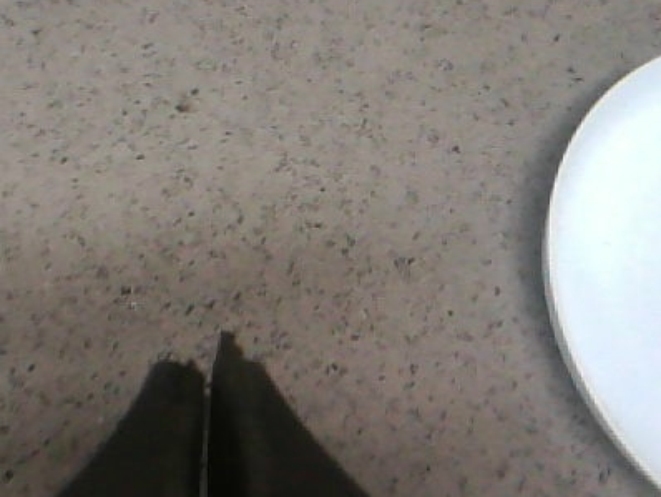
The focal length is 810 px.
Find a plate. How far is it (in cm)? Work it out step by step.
Position in the image: (646, 211)
Opposite edges: (644, 65), (644, 472)
Size in the image = 472 − 65 = 407 px
Real size ≈ 13.8 cm
Distance = focal length × real size / size in the image = 810 × 13.8 / 407 = 27.5 cm
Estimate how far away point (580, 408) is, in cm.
26.5
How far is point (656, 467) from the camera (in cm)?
24.2
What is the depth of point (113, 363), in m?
0.25
